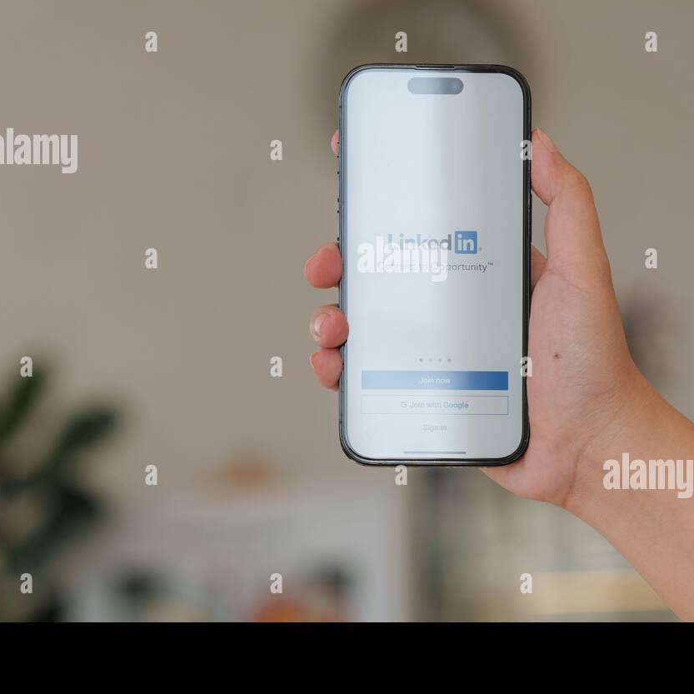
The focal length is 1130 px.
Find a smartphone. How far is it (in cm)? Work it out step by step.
Location: (433, 265)
Edge pixels: (433, 67), (433, 464)
Apparent size = 464 - 67 = 397 px
Real size ≈ 14.7 cm
Depth = focal length * real size / apparent size = 1130 * 14.7 / 397 = 41.8 cm
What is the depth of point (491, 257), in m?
0.42
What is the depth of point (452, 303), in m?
0.42
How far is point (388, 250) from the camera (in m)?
0.42
